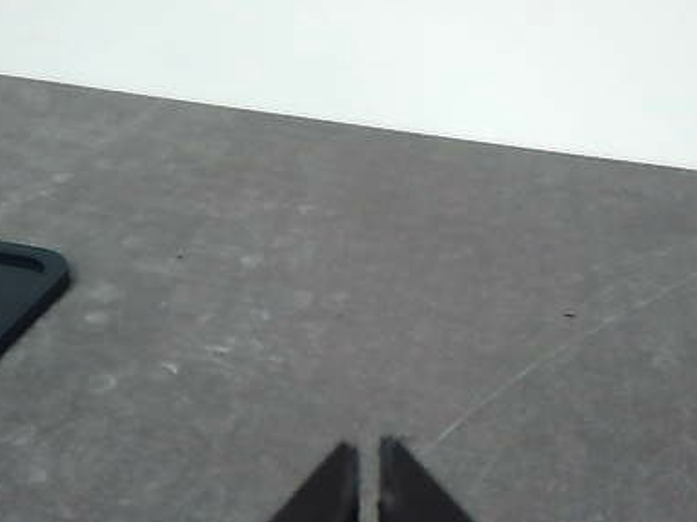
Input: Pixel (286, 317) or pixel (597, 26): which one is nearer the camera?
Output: Pixel (286, 317).
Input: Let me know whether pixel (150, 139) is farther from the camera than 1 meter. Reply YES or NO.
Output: NO.
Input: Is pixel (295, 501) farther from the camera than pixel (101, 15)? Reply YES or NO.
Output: NO.
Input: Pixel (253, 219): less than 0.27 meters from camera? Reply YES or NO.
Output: NO.
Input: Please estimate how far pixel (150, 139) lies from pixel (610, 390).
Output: 0.41 meters.
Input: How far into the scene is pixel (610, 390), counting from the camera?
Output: 0.40 meters.
